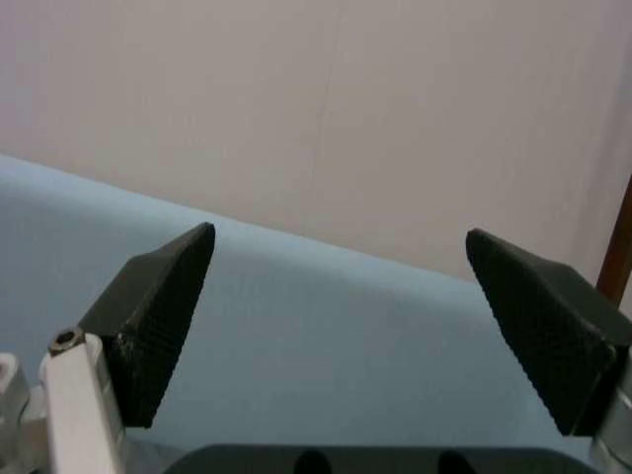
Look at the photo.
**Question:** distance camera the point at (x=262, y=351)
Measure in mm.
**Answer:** Estimated at 683 mm.

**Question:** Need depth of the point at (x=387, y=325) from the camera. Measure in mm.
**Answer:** The camera is 691 mm from the point at (x=387, y=325).

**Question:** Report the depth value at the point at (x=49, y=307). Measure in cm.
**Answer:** The camera is 64.6 cm from the point at (x=49, y=307).

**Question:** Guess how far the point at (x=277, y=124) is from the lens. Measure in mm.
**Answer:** It's 742 mm away.

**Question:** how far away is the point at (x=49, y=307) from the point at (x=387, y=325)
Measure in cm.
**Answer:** Around 69.8 cm, point to point.

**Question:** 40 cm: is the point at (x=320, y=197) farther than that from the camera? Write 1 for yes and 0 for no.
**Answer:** 1

